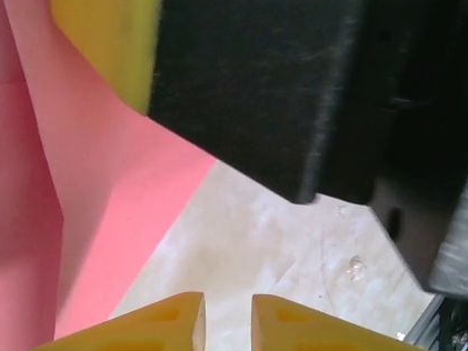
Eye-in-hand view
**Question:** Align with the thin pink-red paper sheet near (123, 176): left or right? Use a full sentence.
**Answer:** In the photo, the thin pink-red paper sheet near (123, 176) is found to the left of the gripper.

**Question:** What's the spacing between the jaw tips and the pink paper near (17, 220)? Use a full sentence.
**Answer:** The pink paper near (17, 220) is located 5.6 cm from the end effector's fingertips.

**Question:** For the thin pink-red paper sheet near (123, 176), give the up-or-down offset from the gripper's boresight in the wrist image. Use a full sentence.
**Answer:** Measured in the wrist cam image, the thin pink-red paper sheet near (123, 176)'s vertical distance from the end effector's aim line is 1.1 cm up.

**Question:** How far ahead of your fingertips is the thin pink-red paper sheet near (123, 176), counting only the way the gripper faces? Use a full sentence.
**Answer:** Ignoring sideways offset, the thin pink-red paper sheet near (123, 176) is ahead of the fingertips along the tool axis by 4.1 cm.

